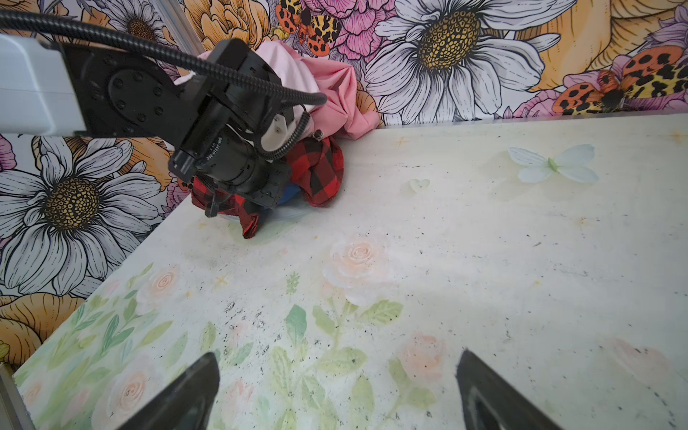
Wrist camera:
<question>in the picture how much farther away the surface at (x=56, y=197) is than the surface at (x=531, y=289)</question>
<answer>About 22.3 cm</answer>
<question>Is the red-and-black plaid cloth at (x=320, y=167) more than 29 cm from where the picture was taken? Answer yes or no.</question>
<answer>Yes</answer>
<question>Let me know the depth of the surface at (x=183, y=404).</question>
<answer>About 7.1 cm</answer>
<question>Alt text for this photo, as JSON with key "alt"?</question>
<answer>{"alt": "A robot arm at a pile of cloth on a pale tabletop"}</answer>
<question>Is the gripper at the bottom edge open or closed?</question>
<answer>open, fingers wide apart</answer>
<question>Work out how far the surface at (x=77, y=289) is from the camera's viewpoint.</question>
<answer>About 53.0 cm</answer>
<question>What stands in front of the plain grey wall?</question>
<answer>The wall isn't plain grey; it has a colorful pattern of large flowers and butterflies, with a table and robot arm in front.</answer>
